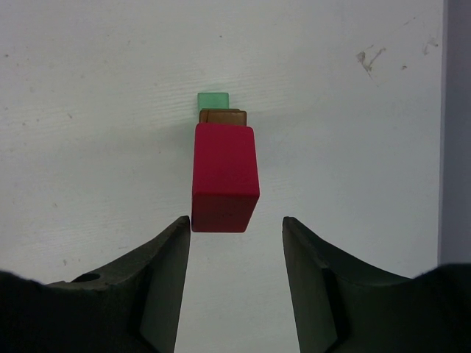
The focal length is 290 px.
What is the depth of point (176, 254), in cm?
11.4
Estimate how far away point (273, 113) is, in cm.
31.5
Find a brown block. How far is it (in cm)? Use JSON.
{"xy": [232, 117], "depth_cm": 18.0}
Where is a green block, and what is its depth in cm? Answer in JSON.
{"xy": [208, 101], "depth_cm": 27.5}
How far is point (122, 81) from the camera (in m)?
0.285
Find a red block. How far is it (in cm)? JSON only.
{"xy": [226, 190], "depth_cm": 13.1}
